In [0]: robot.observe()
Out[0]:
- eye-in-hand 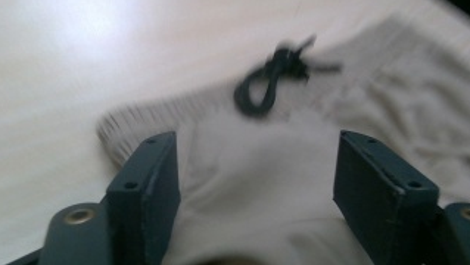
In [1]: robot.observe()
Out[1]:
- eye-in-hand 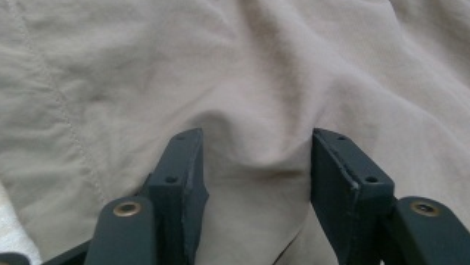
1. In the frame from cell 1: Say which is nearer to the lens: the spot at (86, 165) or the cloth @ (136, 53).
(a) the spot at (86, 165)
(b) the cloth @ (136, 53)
(a) the spot at (86, 165)
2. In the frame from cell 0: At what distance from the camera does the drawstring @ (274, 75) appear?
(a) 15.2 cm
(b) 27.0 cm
(b) 27.0 cm
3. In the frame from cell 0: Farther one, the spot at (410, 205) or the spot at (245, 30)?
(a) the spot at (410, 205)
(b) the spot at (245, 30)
(b) the spot at (245, 30)
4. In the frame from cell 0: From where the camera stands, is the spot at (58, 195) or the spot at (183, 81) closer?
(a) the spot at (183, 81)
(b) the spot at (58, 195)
(b) the spot at (58, 195)
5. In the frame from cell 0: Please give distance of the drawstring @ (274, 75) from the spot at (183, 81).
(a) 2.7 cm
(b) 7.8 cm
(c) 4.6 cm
(b) 7.8 cm
